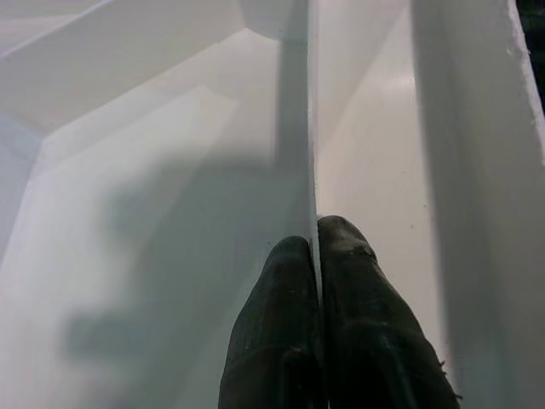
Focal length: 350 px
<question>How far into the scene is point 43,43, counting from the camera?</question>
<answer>Roughly 6.7 in.</answer>
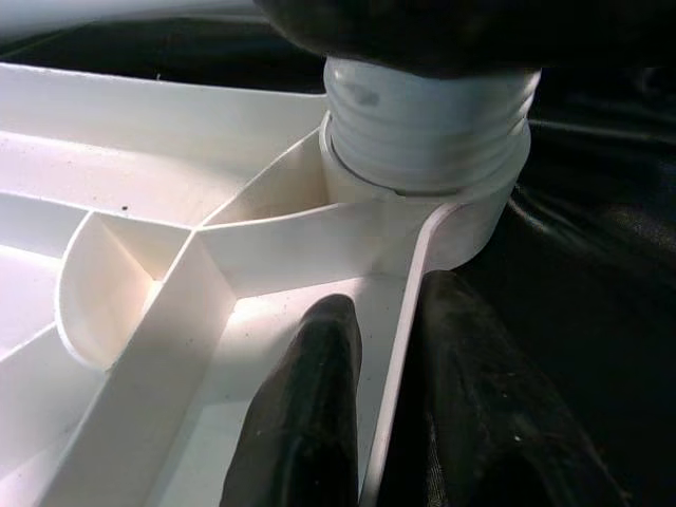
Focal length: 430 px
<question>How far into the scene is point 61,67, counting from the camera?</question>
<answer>Roughly 8.4 in.</answer>
